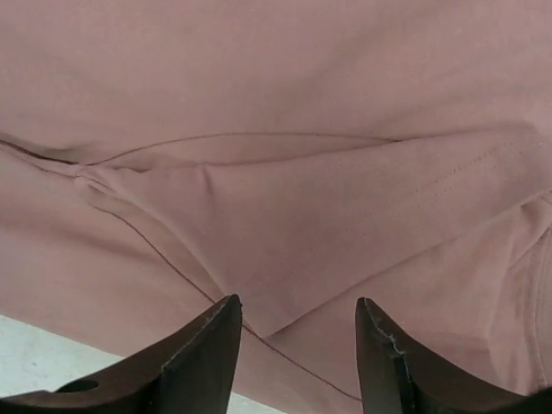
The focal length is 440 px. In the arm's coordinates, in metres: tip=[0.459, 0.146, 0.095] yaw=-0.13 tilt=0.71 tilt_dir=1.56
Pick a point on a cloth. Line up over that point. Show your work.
Cloth: pixel (419, 147)
Spot straight below the gripper: (318, 262)
Gap right in the image ≈ 0.048 m
Gap up in the image ≈ 0.058 m
Image right, in the arm's axes = (cos(yaw), sin(yaw)) = (cos(-0.13), sin(-0.13)) = (0.992, -0.130)
Image up, in the arm's axes = (-sin(yaw), cos(yaw)) = (0.130, 0.992)
Move = gap right × image right + gap up × image up = 0.048 × (0.992, -0.130) + 0.058 × (0.130, 0.992) = (0.055, 0.051) m
Goal = tip + move = (0.459, 0.146) + (0.055, 0.051) = (0.514, 0.197) m
Distance to move = √(0.055² + 0.051²) = 0.075 m
Lined up before moving (within 0.02 m)? 0.075 ≥ 0.02, so no
